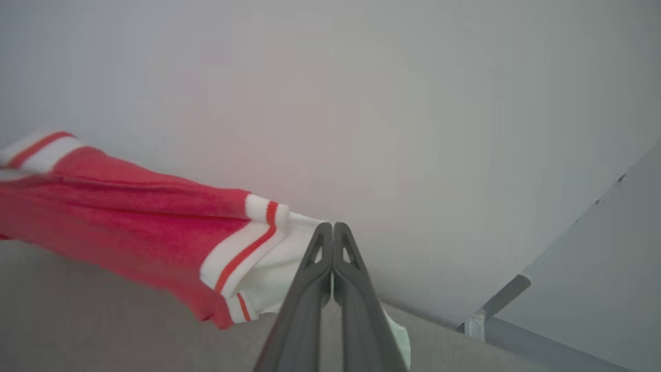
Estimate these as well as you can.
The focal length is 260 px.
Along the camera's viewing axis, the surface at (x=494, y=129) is 10 in out.
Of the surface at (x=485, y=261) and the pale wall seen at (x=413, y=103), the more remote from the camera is the surface at (x=485, y=261).
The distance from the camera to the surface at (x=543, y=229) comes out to 12 in.
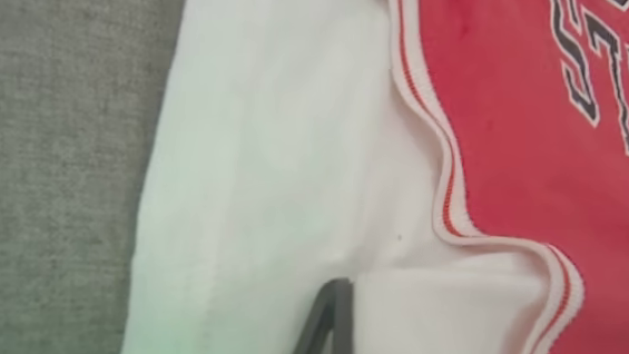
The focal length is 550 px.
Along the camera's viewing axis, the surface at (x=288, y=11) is 6 in out.
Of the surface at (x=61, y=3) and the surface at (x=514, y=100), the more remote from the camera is the surface at (x=514, y=100).
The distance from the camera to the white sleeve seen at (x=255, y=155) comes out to 5 in.
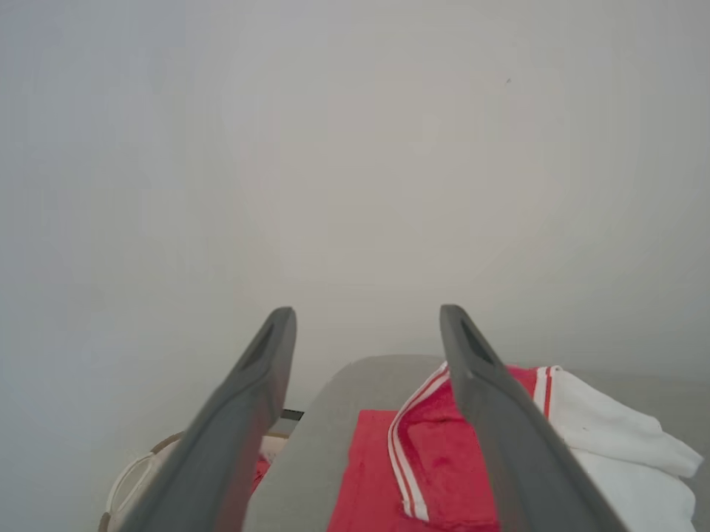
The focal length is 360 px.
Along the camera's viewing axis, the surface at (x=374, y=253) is 26 in out.
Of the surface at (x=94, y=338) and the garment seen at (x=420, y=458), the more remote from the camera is the surface at (x=94, y=338).
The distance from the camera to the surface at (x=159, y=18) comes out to 23 in.
